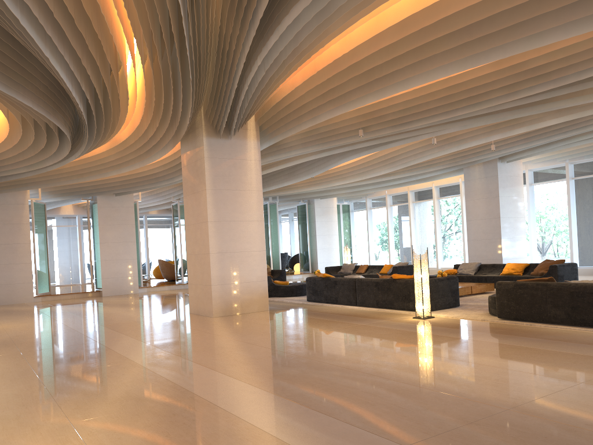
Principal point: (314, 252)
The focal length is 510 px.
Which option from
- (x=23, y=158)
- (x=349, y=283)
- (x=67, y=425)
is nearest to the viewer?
(x=67, y=425)

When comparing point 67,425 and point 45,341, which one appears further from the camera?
point 45,341

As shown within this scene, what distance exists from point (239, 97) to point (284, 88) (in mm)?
1336

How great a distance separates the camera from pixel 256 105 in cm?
885

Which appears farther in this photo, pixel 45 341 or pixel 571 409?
pixel 45 341

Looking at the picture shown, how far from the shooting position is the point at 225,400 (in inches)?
167

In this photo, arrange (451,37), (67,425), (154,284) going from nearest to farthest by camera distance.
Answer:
(67,425)
(451,37)
(154,284)

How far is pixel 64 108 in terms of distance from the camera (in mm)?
8645

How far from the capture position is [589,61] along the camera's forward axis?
24.0ft

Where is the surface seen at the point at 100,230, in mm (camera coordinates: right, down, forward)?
(-7466, -762, 17931)

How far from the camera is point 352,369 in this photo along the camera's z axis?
16.7 ft

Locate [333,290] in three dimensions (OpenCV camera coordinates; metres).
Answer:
(0.42, 0.83, 11.06)

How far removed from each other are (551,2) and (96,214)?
1616 cm

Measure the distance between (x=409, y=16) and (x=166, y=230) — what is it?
74.1ft

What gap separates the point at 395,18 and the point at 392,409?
4757 mm

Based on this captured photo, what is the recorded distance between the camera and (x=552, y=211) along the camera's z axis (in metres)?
16.7

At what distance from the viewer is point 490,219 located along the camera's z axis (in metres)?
15.5

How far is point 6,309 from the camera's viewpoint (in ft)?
47.9

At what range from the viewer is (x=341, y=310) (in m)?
10.1

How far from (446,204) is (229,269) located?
1239 cm

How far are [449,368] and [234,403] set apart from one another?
209cm

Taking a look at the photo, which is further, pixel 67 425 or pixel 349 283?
pixel 349 283

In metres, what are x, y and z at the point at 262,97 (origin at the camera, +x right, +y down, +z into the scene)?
(-0.90, -2.69, 8.90)
